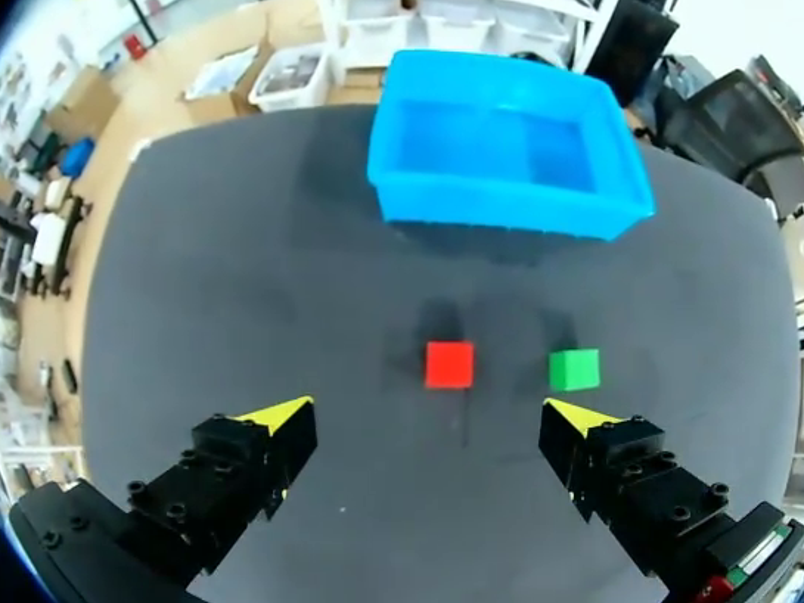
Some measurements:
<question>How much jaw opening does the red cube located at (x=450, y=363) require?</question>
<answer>About 3 cm.</answer>
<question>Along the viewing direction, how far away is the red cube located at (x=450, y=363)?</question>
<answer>21 cm.</answer>
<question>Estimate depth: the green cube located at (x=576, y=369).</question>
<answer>Close to 21 cm.</answer>
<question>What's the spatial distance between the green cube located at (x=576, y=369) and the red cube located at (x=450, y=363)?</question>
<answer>Roughly 9 cm in a straight line.</answer>
